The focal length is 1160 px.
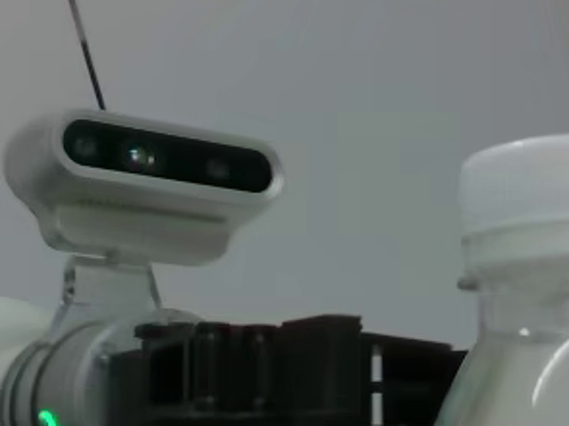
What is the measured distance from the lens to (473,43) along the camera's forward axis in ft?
2.706

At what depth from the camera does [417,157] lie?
2.702 feet

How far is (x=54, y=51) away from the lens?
2.495 feet

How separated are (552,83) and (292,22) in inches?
7.72

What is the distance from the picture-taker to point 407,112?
81.8 centimetres

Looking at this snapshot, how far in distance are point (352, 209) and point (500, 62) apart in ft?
0.485

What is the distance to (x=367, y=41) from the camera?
807 mm

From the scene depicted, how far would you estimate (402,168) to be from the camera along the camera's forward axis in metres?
0.822

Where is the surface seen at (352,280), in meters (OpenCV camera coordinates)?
(0.048, 0.048, 0.823)

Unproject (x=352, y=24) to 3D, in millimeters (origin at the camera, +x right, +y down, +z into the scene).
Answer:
(46, -129, 803)

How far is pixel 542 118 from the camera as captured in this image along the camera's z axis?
841 millimetres

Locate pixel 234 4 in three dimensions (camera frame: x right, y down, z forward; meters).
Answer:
(-0.033, -0.138, 0.783)

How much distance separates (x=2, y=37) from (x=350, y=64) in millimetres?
230

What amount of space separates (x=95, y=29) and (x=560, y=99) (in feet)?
1.089

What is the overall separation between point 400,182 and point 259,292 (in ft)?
0.414

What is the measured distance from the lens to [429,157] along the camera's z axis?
826 millimetres

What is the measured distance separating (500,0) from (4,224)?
373 mm

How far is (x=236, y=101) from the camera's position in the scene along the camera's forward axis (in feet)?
2.592
